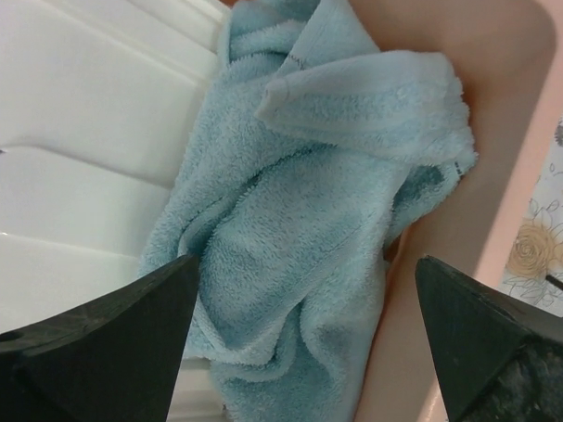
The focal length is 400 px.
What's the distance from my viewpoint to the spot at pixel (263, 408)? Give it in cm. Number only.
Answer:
23
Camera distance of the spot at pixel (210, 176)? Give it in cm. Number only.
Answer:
18
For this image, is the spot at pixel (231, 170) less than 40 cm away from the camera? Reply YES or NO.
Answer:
YES.
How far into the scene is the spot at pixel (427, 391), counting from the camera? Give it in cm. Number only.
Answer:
16
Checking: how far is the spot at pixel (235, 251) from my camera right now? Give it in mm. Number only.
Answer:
194
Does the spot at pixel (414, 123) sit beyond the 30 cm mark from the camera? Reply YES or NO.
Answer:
NO.
